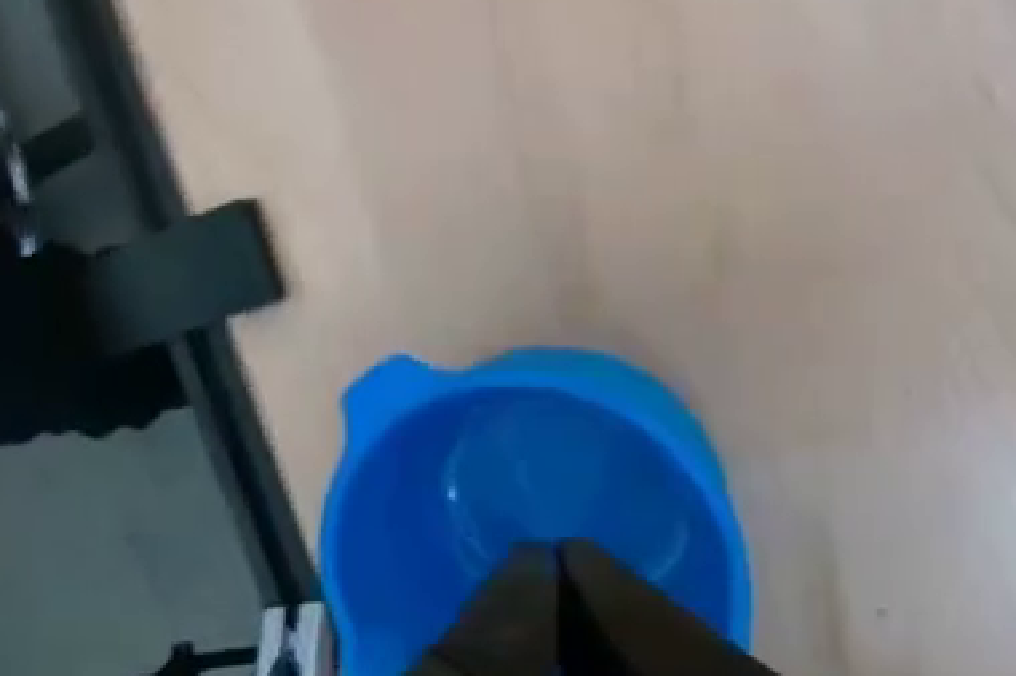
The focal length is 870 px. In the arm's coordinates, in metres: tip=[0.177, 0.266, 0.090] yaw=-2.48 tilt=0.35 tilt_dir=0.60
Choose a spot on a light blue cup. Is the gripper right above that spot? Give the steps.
Light blue cup: at (546, 447)
Spot straight below the gripper: (652, 380)
Offset right in the picture ≈ -0.023 m
Offset up in the picture ≈ -0.018 m
Picture right, in the arm's axes = (cos(yaw), sin(yaw)) = (cos(-2.48), sin(-2.48)) = (-0.789, -0.614)
Picture up, in the arm's axes = (-sin(yaw), cos(yaw)) = (0.614, -0.789)
Move = offset right × picture right + offset up × picture up = -0.023 × (-0.789, -0.614) + (-0.018) × (0.614, -0.789) = (0.007, 0.028) m
Goal = tip + move = (0.177, 0.266) + (0.007, 0.028) = (0.184, 0.294) m
Length of the move = √(0.007² + 0.028²) = 0.029 m
Lined up (within 0.02 m)? 0.029 ≥ 0.02, so no
